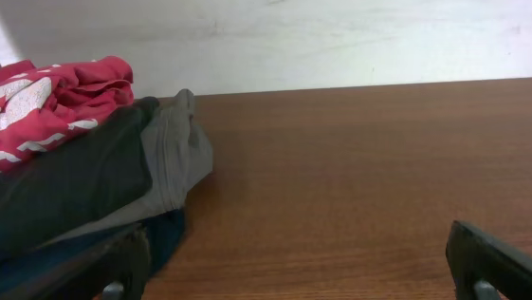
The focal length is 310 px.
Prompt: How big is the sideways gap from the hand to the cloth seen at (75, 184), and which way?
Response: left by 6.9 inches

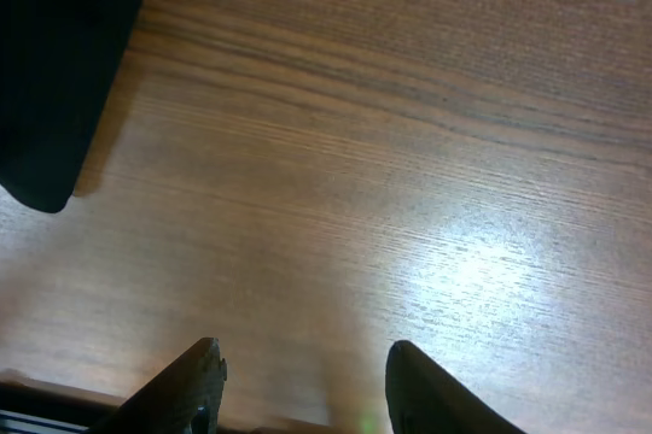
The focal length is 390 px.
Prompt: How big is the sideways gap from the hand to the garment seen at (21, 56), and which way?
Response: left by 6.1 inches

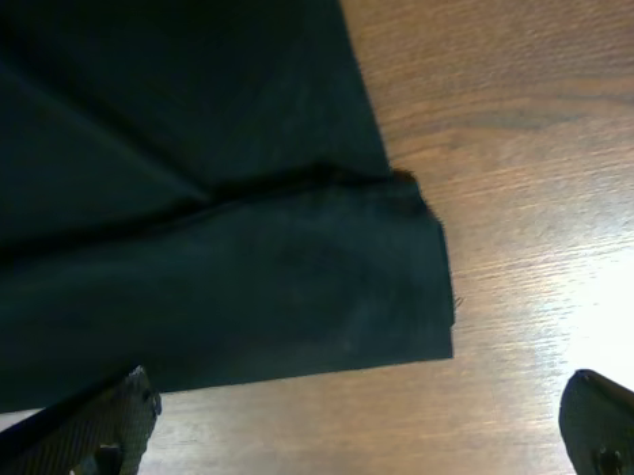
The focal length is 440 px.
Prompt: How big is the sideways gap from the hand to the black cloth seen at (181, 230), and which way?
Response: left by 4.3 inches

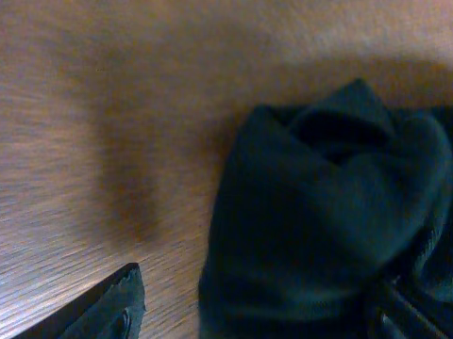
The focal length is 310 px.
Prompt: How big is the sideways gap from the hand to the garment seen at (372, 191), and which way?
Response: right by 1.4 inches

